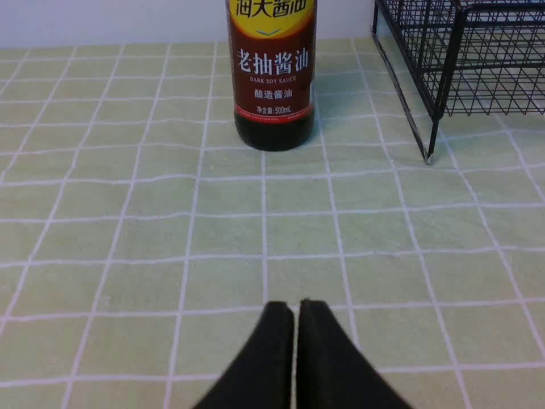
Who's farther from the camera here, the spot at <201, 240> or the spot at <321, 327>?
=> The spot at <201, 240>
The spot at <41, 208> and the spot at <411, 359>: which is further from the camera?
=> The spot at <41, 208>
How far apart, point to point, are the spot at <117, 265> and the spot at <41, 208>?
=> 0.080 meters
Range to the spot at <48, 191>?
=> 0.361 meters
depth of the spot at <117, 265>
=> 0.309 meters
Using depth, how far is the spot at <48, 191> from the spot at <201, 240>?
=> 0.120 meters
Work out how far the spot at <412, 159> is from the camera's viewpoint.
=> 0.383 meters
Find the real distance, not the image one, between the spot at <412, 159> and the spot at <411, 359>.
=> 0.171 meters
